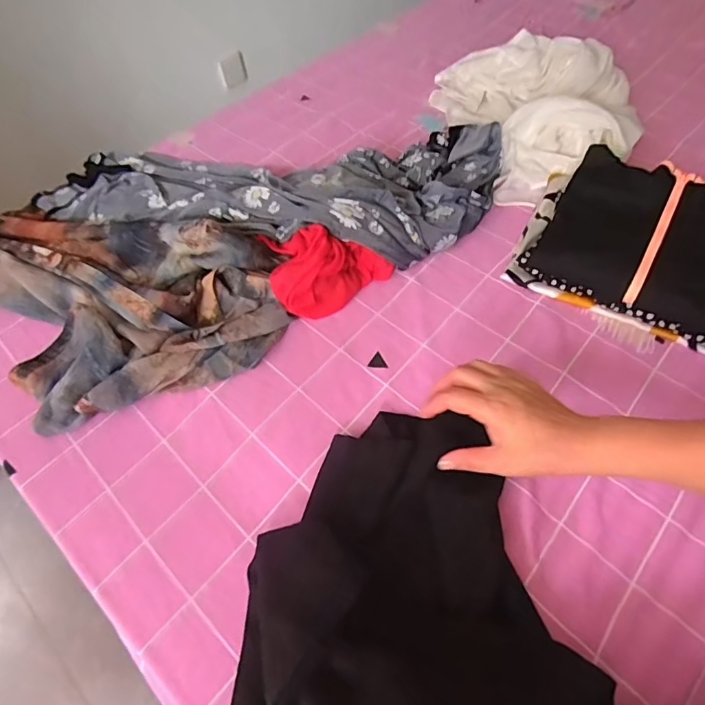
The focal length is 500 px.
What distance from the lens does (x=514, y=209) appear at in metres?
0.780

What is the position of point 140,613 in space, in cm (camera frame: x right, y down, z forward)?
(-20.2, 24.9, 47.6)

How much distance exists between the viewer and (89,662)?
1.020 metres

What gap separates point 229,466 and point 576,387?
1.342 feet

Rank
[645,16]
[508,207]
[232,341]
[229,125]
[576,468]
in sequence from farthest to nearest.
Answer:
1. [645,16]
2. [229,125]
3. [508,207]
4. [232,341]
5. [576,468]

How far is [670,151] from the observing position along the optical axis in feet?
2.767

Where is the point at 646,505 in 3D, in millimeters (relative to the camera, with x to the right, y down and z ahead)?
(295, 153, 500)

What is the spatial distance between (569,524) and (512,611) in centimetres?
11.1

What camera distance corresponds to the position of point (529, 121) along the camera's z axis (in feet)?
2.685

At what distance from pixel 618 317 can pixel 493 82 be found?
57.6 cm

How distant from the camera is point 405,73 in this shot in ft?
3.632

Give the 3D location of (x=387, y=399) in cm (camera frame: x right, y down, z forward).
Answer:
(4.1, 5.5, 58.6)

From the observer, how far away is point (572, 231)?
0.646 meters

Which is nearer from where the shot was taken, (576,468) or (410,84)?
(576,468)

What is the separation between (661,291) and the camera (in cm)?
59.5

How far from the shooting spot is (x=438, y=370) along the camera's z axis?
60.9 cm

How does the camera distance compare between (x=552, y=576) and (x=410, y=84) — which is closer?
(x=552, y=576)

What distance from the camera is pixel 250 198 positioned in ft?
2.320

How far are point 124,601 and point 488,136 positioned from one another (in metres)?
0.803

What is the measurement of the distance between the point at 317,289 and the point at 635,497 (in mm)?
430

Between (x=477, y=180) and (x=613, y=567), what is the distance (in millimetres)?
570

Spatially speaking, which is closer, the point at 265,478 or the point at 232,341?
the point at 265,478

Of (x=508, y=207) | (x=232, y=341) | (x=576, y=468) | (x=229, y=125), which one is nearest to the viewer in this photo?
(x=576, y=468)
